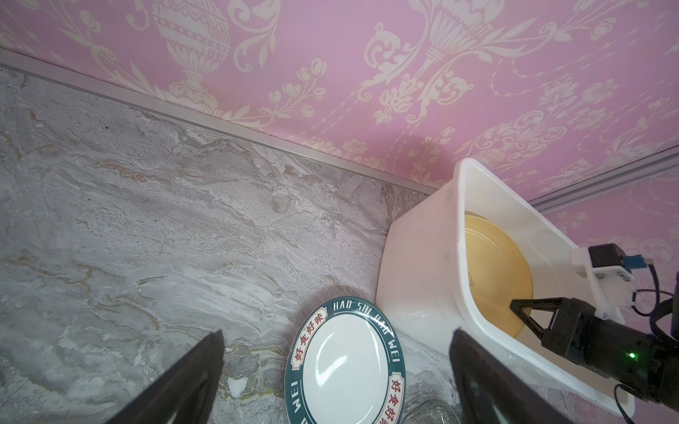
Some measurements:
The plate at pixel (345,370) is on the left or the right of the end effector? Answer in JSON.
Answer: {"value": "right"}
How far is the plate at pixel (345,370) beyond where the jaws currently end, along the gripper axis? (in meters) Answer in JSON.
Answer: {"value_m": 0.13}
